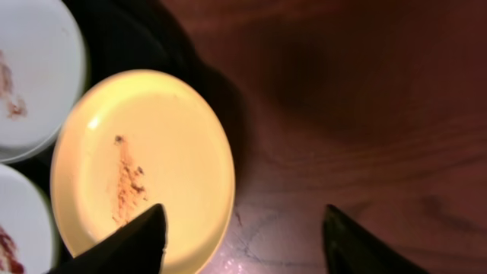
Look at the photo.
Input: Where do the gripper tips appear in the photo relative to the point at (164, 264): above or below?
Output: The gripper tips appear above the point at (164, 264) in the photo.
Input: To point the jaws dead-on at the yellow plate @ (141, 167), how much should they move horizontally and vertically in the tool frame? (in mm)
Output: It's 94 mm left and 51 mm down.
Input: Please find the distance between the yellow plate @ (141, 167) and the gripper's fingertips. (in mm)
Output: About 163 mm from the yellow plate @ (141, 167).
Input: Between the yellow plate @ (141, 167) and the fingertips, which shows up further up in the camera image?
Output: In the camera image, the yellow plate @ (141, 167) appears further up.
